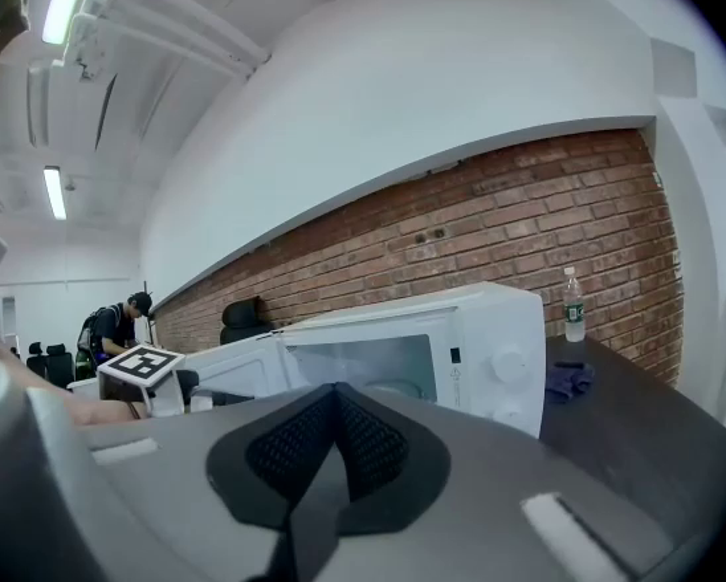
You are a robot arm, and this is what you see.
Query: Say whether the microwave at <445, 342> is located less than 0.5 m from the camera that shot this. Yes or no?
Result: yes
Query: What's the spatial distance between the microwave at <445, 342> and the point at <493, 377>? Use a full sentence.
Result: Between the microwave at <445, 342> and the point at <493, 377>, the distance is 0.076 m.
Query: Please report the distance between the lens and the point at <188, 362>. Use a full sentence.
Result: The point at <188, 362> sits 0.229 m from the camera.
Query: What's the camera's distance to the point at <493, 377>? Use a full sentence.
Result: The point at <493, 377> has a depth from the camera of 0.214 m.
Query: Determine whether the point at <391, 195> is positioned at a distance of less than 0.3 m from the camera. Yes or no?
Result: no
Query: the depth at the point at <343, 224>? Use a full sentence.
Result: In this image, the depth of the point at <343, 224> is roughly 0.863 m.
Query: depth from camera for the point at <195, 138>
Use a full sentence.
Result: The scene depth at the point at <195, 138> is 1.262 m.
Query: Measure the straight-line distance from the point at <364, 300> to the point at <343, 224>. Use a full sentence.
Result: distance from the point at <364, 300> to the point at <343, 224> is roughly 0.348 m
